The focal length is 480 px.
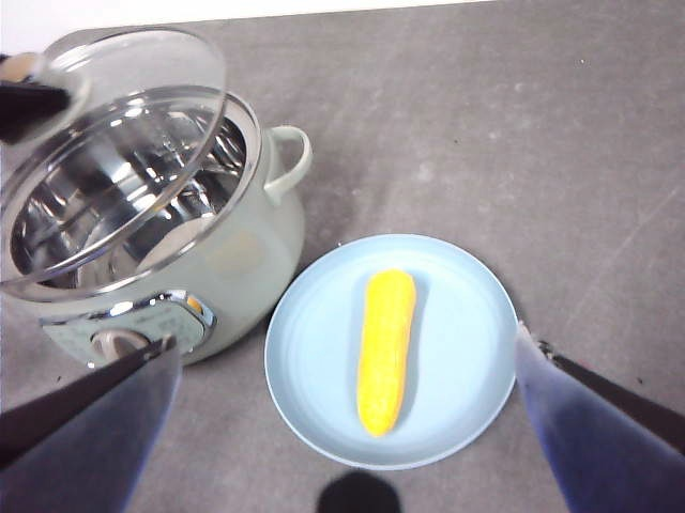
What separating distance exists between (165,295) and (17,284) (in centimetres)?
11.3

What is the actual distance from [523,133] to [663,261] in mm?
197

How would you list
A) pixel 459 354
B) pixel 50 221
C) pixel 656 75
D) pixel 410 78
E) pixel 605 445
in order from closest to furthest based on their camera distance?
pixel 605 445
pixel 459 354
pixel 50 221
pixel 656 75
pixel 410 78

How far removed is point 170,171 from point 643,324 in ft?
1.446

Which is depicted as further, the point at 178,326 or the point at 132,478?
the point at 178,326

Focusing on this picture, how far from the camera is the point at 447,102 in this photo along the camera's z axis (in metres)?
0.579

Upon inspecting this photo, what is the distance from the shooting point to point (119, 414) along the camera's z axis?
0.083m

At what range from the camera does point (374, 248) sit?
0.447 m

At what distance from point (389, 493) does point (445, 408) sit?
0.071m

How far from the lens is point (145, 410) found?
0.298ft

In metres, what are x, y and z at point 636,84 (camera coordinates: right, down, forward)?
(0.309, -0.185, 0.525)

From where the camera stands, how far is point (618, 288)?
1.290 feet

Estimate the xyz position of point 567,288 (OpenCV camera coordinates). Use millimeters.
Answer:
(180, 28, 403)

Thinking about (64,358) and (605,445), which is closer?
(605,445)

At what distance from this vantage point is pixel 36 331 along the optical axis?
0.495m

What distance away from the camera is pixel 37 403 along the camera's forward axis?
7.2 cm

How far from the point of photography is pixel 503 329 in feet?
1.249
